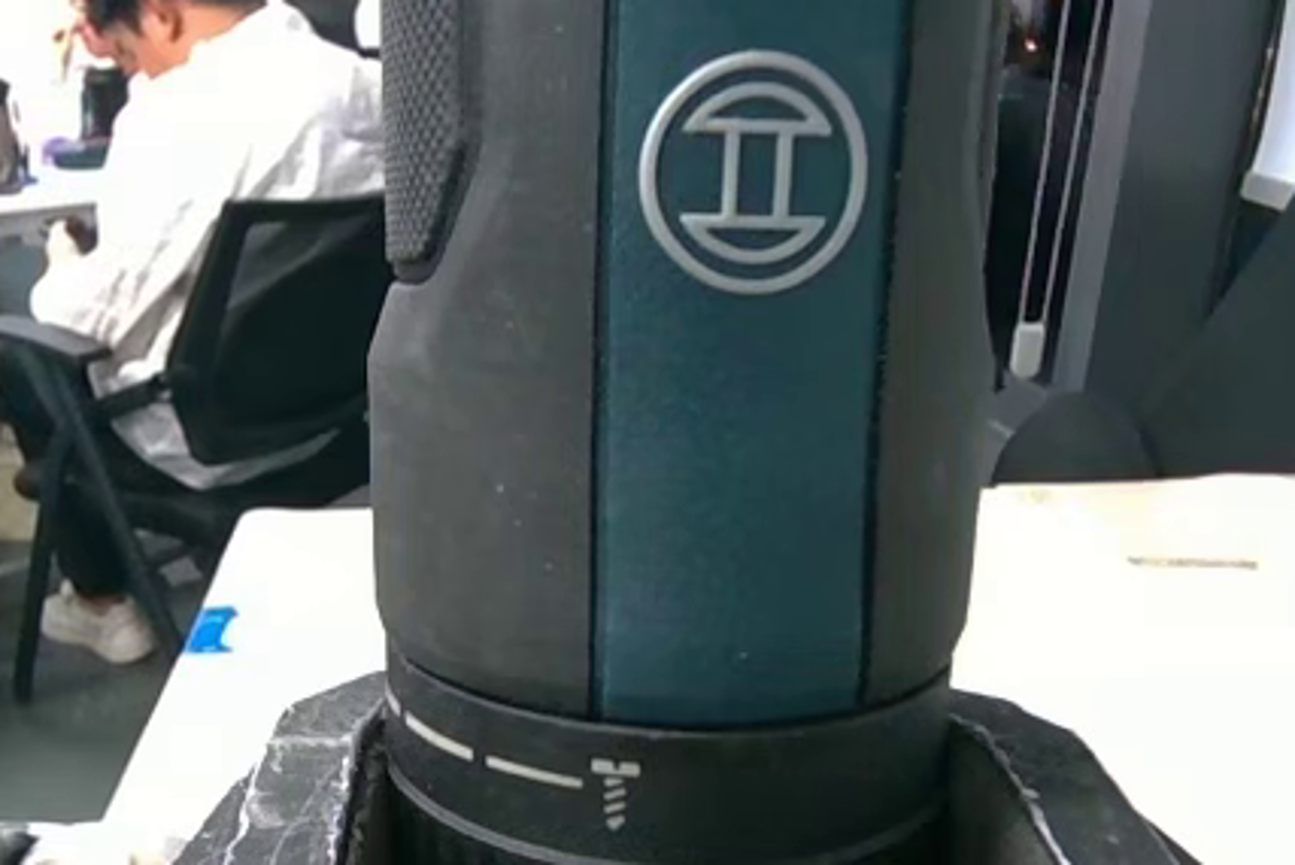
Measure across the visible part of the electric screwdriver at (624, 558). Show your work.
True size ≈ 3.7 cm
Edge pixels: (376, 554), (968, 565)
Apparent size = √((968 - 376)² + (565 - 554)²) = 592 px
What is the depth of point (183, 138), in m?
1.46
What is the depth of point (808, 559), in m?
0.07
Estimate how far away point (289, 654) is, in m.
0.47
